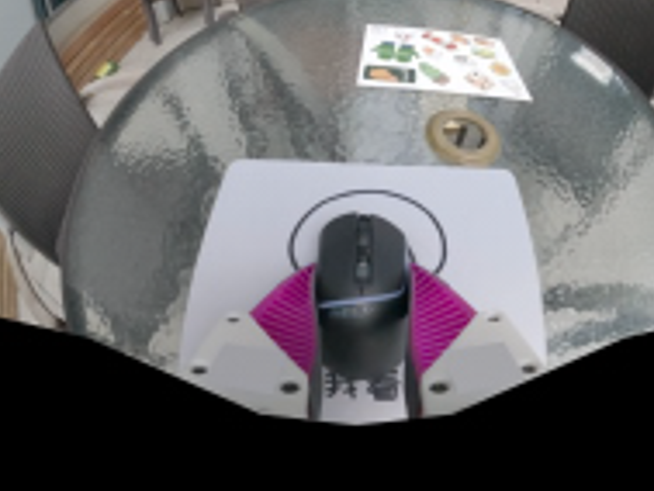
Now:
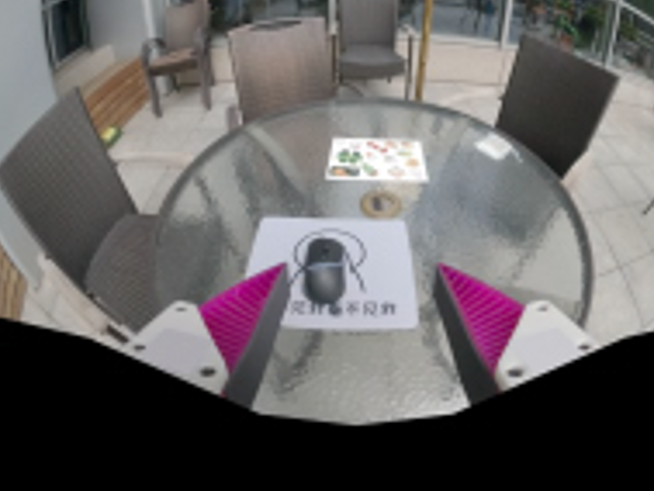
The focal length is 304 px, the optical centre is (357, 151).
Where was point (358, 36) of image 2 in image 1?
out of view
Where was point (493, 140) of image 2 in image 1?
[588, 56]
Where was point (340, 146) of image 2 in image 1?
[379, 37]
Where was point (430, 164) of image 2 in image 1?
[524, 76]
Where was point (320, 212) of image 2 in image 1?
[348, 148]
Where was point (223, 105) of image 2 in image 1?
hidden
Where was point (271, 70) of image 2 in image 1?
out of view
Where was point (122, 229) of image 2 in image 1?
[94, 178]
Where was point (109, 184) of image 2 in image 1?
[76, 124]
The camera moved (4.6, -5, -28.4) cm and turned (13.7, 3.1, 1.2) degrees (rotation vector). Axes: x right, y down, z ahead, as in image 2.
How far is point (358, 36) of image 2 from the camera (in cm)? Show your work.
Same point in image 1: out of view, so can't triangulate
Estimated depth ~ 253.3 cm
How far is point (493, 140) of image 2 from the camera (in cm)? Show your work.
Same point in image 1: (588, 56)
Lens distortion: too large to triangulate
Estimated depth ~ 76.7 cm
